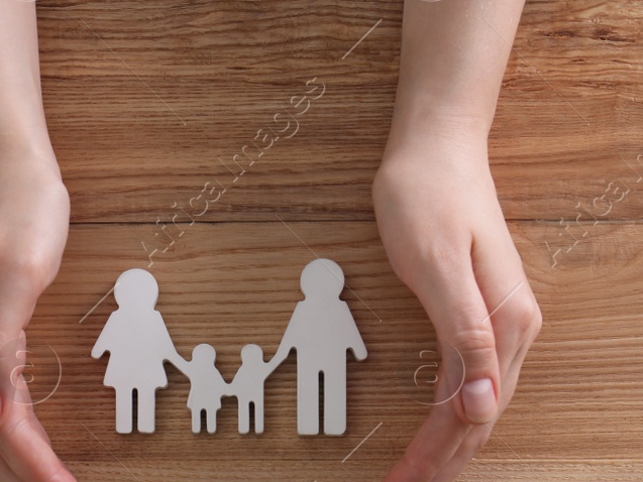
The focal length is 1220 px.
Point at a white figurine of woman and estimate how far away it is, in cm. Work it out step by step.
Location: (137, 351)
Edges: (134, 268), (140, 430)
Size in pixels = √((140 − 134)² + (430 − 268)²) = 162 px
Actual size ≈ 7.1 cm
Distance from the camera = focal length × actual size / size in pixels = 1220 × 7.1 / 162 = 53.5 cm
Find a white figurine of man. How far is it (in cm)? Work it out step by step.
Location: (322, 348)
Edges: (322, 259), (325, 433)
Size in pixels = √((325 − 322)² + (433 − 259)²) = 174 px
Actual size ≈ 7.7 cm
Distance from the camera = focal length × actual size / size in pixels = 1220 × 7.7 / 174 = 54.0 cm
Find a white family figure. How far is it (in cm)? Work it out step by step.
Location: (207, 384)
Edges: (94, 356), (365, 356)
Size in pixels = 365 − 94 = 271 px
Actual size ≈ 11.9 cm
Distance from the camera = focal length × actual size / size in pixels = 1220 × 11.9 / 271 = 53.6 cm
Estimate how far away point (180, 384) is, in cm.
53.9
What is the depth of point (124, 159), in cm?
55.4
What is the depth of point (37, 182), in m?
0.522
